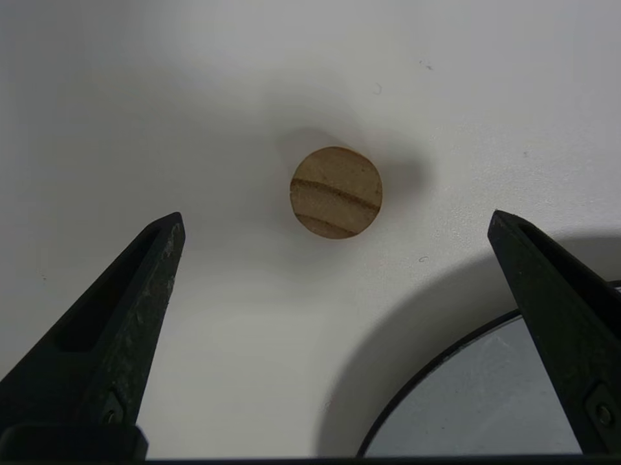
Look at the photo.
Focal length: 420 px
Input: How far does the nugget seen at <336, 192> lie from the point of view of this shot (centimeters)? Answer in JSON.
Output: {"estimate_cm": 15.2}
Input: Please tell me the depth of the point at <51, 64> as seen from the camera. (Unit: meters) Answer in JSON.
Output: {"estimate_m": 0.168}
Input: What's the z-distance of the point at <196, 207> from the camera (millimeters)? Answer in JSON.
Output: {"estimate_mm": 175}
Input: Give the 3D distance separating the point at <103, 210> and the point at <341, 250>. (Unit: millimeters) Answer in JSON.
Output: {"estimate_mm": 105}
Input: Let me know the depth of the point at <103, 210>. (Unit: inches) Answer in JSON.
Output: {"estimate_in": 7.0}
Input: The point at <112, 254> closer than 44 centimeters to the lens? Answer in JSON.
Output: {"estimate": true}
